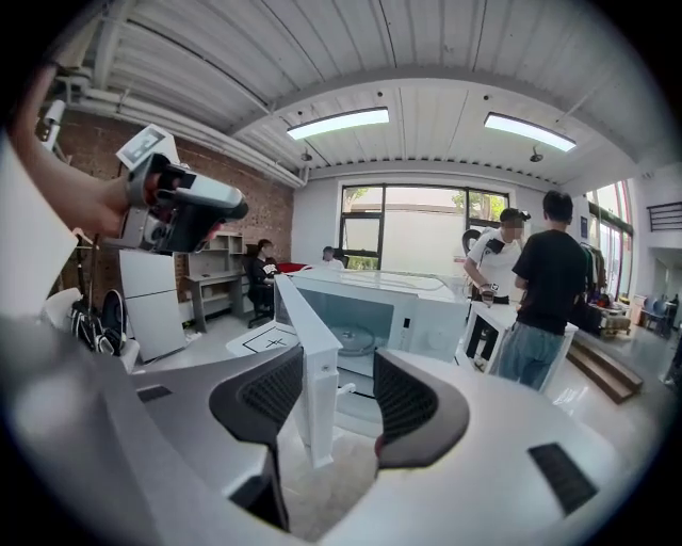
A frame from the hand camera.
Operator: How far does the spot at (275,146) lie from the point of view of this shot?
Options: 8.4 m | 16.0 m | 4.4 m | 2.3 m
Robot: 2.3 m
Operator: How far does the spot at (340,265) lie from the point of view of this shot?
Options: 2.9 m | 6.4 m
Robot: 2.9 m
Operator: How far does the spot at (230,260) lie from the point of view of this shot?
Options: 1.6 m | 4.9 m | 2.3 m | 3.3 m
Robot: 2.3 m
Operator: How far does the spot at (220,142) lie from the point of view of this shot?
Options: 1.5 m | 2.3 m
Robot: 1.5 m
